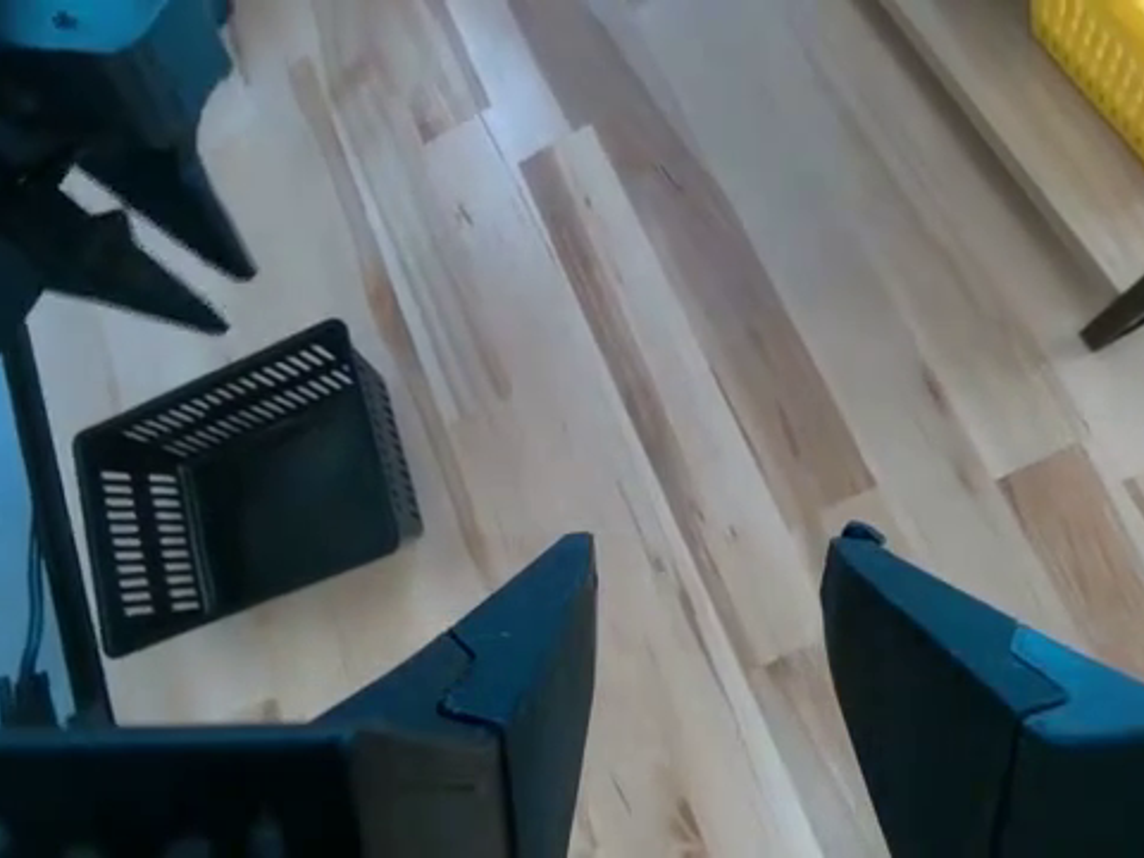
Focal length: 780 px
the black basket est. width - 151 millimetres
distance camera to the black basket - 410 millimetres
